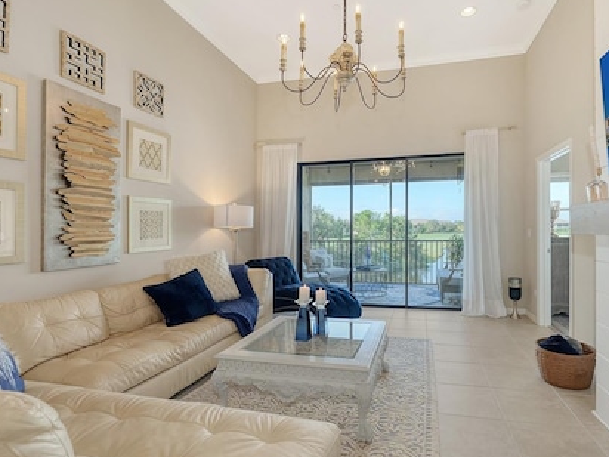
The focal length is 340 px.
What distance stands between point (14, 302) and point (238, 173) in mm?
3110

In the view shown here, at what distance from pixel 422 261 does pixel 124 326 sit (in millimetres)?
3802

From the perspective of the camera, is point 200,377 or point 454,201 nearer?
point 200,377

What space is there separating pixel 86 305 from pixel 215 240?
203 cm

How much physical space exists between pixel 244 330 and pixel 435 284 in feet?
10.1

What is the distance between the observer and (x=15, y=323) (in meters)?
2.19

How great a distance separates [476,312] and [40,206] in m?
4.66

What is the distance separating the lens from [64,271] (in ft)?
9.15

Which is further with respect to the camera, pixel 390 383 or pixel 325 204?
pixel 325 204

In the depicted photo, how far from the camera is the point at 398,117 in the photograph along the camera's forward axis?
4856 mm

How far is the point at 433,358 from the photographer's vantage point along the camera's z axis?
303 cm

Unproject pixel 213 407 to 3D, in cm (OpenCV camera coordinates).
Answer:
(-36, 75, 150)

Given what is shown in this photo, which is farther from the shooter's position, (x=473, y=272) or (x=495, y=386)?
(x=473, y=272)

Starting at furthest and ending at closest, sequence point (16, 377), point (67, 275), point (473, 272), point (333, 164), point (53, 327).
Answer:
1. point (333, 164)
2. point (473, 272)
3. point (67, 275)
4. point (53, 327)
5. point (16, 377)

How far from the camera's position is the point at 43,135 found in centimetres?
263

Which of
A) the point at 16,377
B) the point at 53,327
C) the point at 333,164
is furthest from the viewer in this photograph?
the point at 333,164

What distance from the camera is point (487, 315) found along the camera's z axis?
14.2 feet

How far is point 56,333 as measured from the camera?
2.33m

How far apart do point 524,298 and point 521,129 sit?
2.27 m

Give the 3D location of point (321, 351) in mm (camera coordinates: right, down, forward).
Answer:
(128, 771, 2161)

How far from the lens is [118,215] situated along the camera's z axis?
3229mm

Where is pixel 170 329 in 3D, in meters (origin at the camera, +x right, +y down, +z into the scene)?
(-1.00, 0.78, 2.82)

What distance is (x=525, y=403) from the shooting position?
85.8 inches
